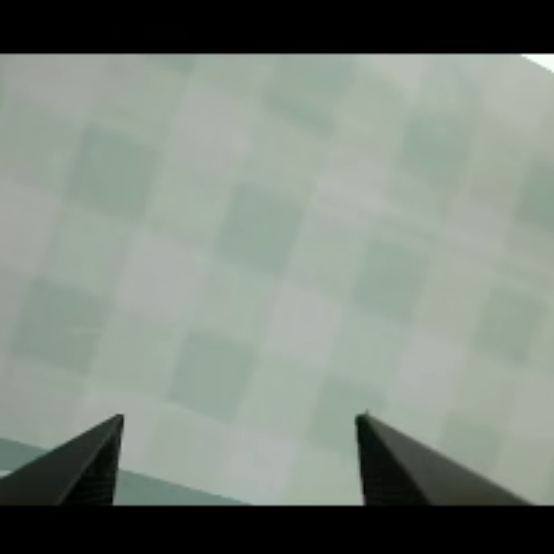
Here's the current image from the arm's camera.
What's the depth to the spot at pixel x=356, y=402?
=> 0.338 meters.
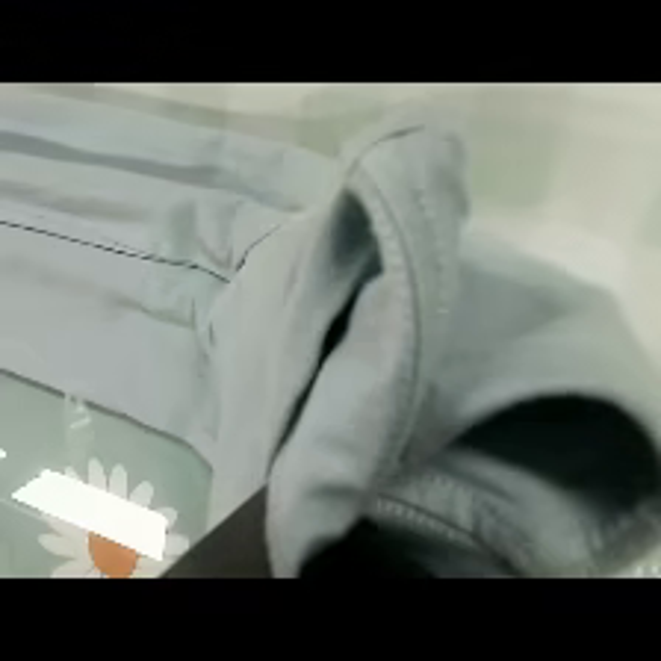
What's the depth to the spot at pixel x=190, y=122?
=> 0.352 meters.
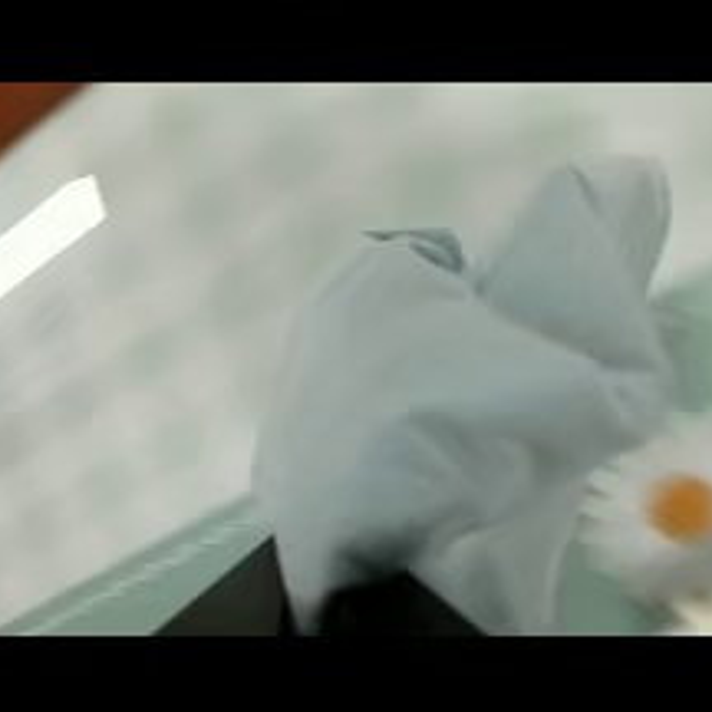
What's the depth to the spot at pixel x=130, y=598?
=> 0.583 meters.
